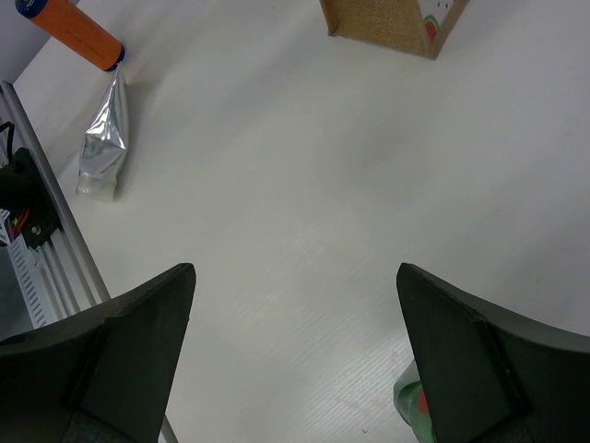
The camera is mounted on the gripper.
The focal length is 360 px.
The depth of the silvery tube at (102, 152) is 503 mm.
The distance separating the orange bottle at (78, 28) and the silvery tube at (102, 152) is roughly 196 mm.
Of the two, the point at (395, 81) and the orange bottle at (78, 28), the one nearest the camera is the point at (395, 81).
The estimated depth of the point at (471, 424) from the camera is 87 mm.
